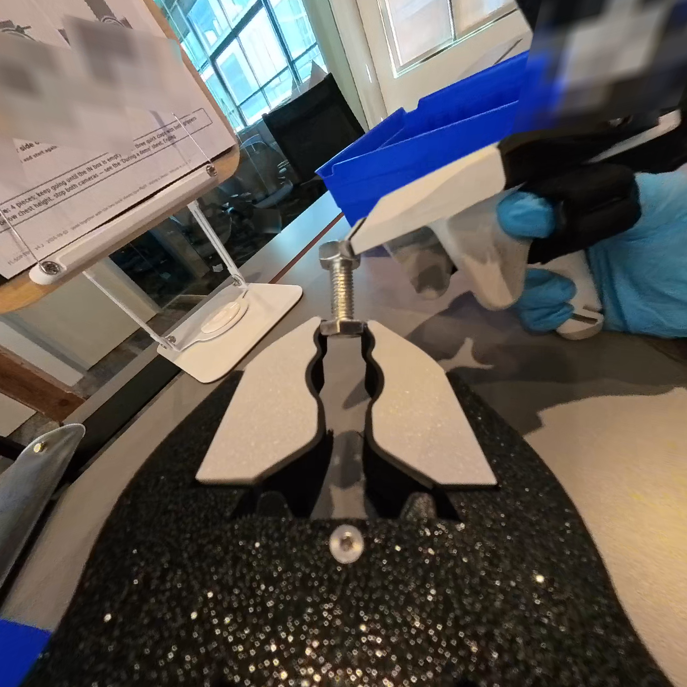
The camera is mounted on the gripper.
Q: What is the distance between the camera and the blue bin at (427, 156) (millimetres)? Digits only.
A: 270
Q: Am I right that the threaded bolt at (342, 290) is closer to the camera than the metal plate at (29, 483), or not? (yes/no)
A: Yes.
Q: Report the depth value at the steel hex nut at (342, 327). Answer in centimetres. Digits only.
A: 11.1
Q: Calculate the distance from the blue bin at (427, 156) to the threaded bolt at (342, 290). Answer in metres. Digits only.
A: 0.233
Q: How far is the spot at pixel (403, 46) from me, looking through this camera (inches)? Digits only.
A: 129.4
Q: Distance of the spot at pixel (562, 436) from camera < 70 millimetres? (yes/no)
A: No.
